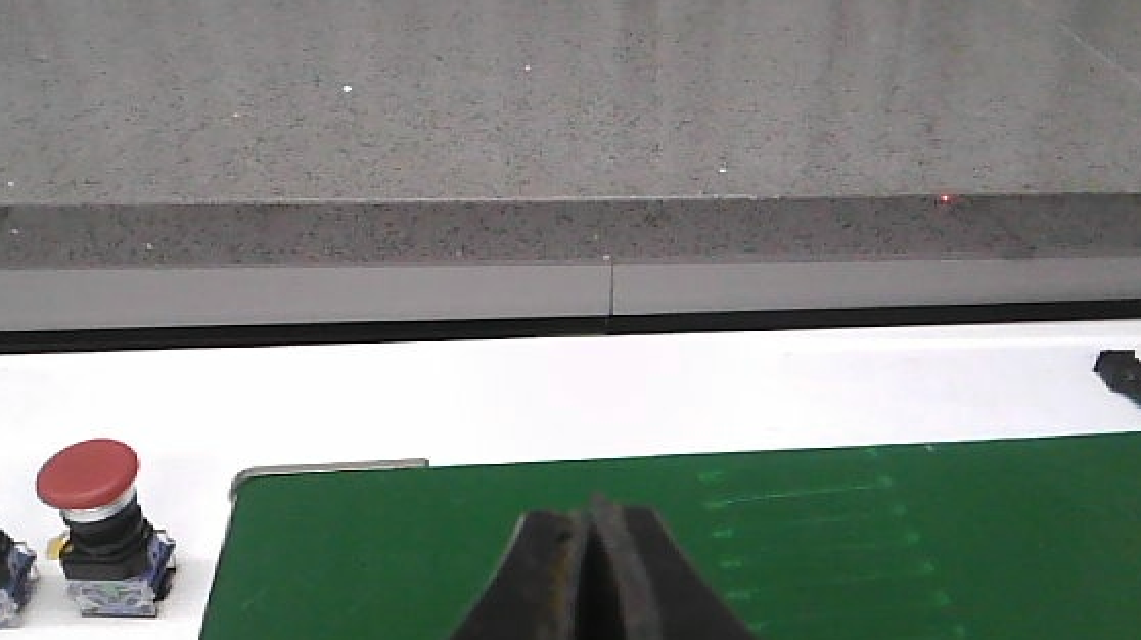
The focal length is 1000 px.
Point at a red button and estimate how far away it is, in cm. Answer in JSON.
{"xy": [86, 473], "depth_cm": 40.2}
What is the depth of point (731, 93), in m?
0.66
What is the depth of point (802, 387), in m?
0.57
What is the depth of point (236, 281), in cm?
57.2
